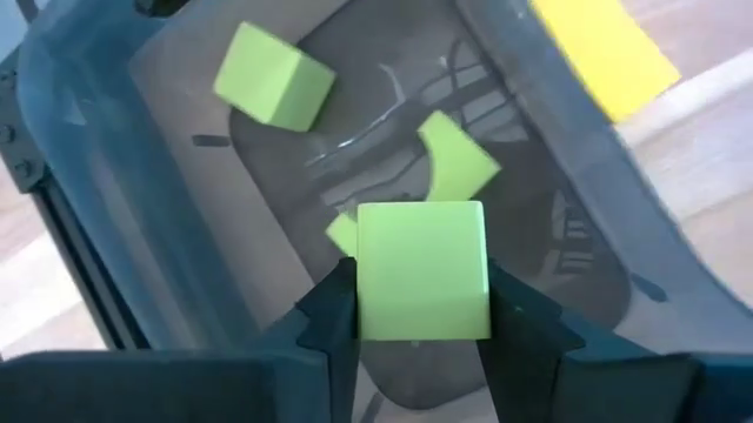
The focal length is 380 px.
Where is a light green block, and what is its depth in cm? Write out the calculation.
Pixel: (421, 270)
Edges: (421, 202), (424, 338)
Size in the image = √((424 − 421)² + (338 − 202)²) = 136 px
Physical size ≈ 3.1 cm
Depth = focal length × physical size / size in the image = 380 × 3.1 / 136 = 8.7 cm
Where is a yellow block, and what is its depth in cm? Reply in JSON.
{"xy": [626, 72], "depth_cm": 13.5}
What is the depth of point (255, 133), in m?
0.18
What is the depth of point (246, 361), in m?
0.04
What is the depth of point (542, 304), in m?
0.08
